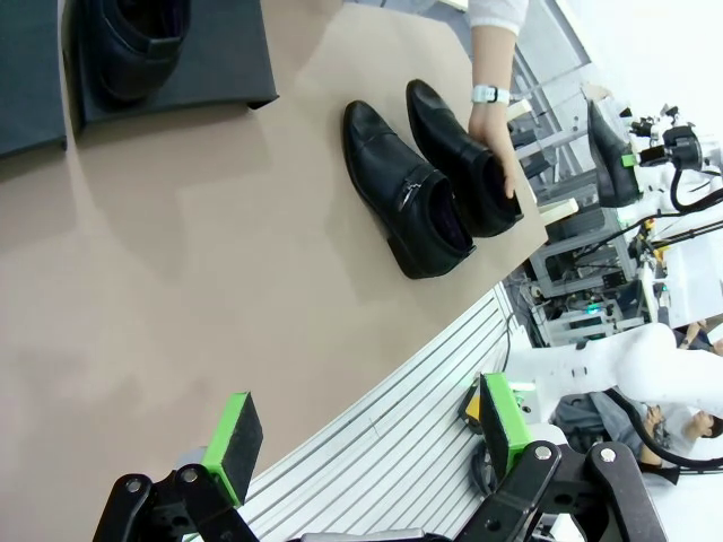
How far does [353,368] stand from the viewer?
485 mm

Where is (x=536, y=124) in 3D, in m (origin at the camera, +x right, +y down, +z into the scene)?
(1.545, -1.362, 3.272)

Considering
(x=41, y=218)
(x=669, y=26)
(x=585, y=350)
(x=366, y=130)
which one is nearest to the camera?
(x=41, y=218)

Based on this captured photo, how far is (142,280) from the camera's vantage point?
349 mm

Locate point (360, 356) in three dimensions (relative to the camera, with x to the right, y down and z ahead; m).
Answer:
(-0.002, 0.096, 0.496)

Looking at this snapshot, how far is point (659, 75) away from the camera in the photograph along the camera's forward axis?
248.1cm

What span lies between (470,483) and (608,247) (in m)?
2.141

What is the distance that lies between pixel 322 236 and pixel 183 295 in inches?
7.41

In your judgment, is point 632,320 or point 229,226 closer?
point 229,226

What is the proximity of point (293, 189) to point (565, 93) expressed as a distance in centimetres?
369.7

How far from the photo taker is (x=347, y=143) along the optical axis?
0.548 meters

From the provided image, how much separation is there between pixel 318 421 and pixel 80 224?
322mm

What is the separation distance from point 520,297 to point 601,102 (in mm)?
1372

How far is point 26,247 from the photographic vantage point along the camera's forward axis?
0.278 meters

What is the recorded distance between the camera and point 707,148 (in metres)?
0.594

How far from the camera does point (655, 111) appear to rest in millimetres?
2628

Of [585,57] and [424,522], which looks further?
[585,57]

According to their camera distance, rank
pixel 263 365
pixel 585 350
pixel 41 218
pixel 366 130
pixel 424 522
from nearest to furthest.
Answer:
pixel 41 218 < pixel 263 365 < pixel 366 130 < pixel 424 522 < pixel 585 350

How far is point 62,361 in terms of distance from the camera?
0.931 feet

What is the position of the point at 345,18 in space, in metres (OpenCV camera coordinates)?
(-0.031, -0.454, 0.622)

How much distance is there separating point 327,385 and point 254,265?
15.7cm

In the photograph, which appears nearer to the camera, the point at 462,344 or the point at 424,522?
the point at 424,522

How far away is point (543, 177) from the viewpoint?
3057mm
